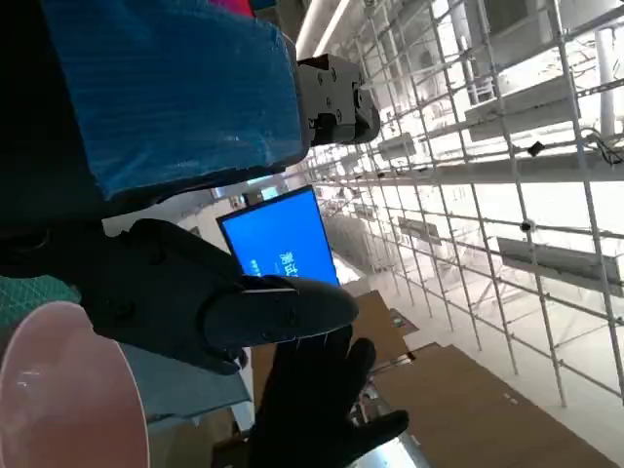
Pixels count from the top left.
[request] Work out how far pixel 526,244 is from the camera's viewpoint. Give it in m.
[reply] 3.33 m
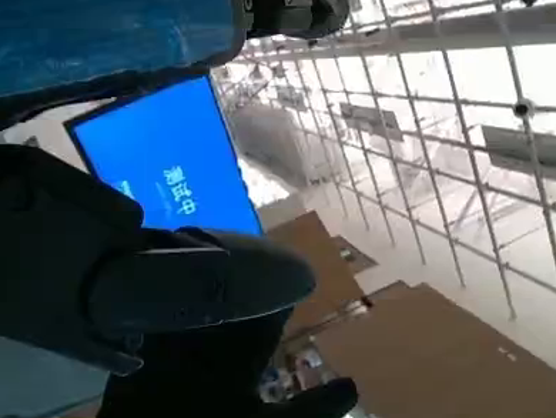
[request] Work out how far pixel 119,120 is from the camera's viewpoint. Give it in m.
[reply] 1.28 m
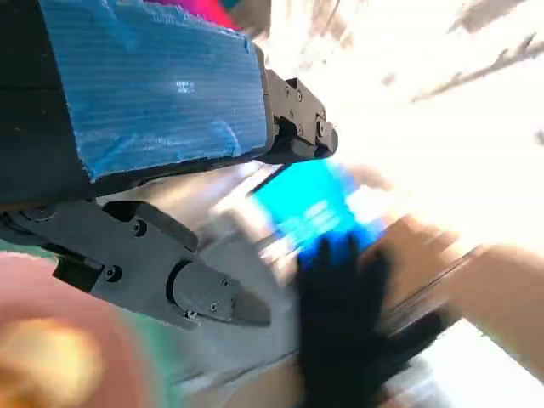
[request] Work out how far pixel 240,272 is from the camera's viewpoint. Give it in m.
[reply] 1.05 m
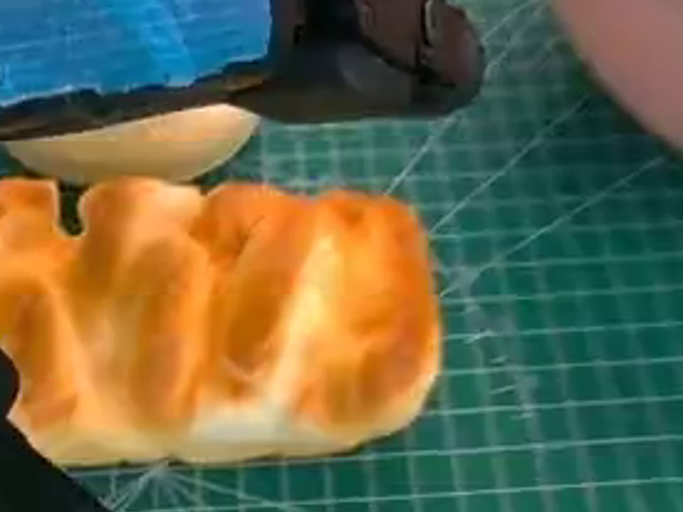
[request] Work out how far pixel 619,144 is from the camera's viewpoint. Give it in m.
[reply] 0.27 m
